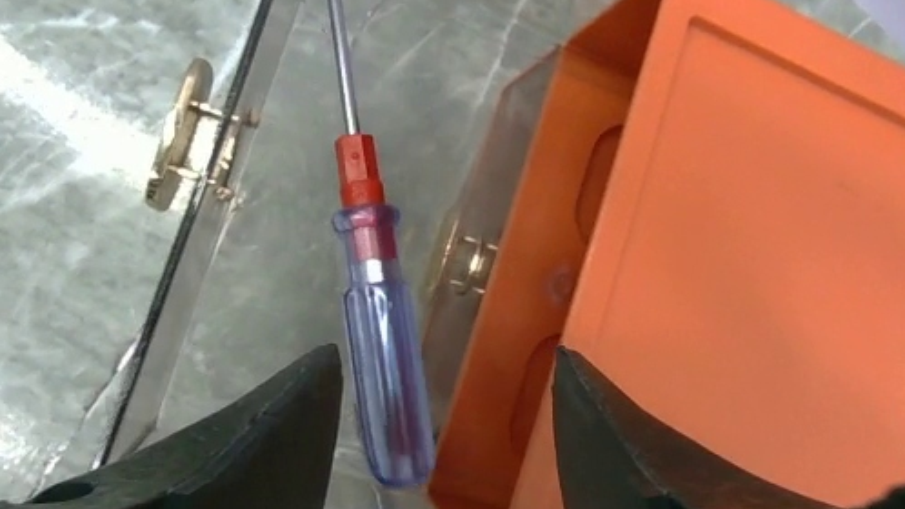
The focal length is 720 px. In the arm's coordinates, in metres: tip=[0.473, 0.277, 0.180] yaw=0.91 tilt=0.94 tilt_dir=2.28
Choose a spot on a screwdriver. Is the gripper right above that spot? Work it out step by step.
Screwdriver: at (384, 371)
Spot straight below the gripper: (400, 349)
Gap right in the picture ≈ -0.004 m
Gap up in the picture ≈ -0.007 m
Picture right, in the arm's axes = (cos(yaw), sin(yaw)) = (cos(0.91), sin(0.91)) = (0.614, 0.790)
Picture up, in the arm's axes = (-sin(yaw), cos(yaw)) = (-0.790, 0.614)
Move = gap right × picture right + gap up × picture up = -0.004 × (0.614, 0.790) + (-0.007) × (-0.790, 0.614) = (0.003, -0.007) m
Target = tip + move = (0.473, 0.277) + (0.003, -0.007) = (0.476, 0.270) m
Distance to move = √(0.003² + (-0.007)²) = 0.008 m
Lined up (within 0.02 m)? 0.008 < 0.02, so yes
